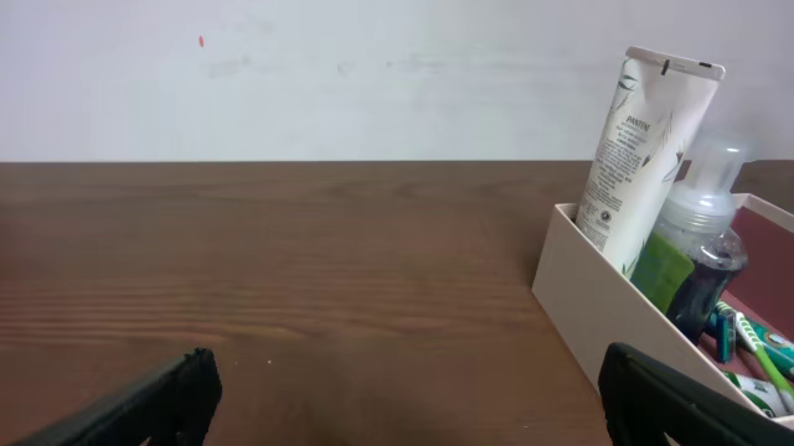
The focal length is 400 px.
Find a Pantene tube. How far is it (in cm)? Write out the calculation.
Pixel: (668, 84)
Endpoints: (591, 242), (678, 57)
Apparent span = sqrt((678 - 591)**2 + (242 - 57)**2) = 204 px
True span ~ 12.7 cm
Depth = focal length * true span / apparent span = 400 * 12.7 / 204 = 24.9 cm
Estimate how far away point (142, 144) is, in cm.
57.8
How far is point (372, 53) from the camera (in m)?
0.54
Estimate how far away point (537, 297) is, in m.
0.36
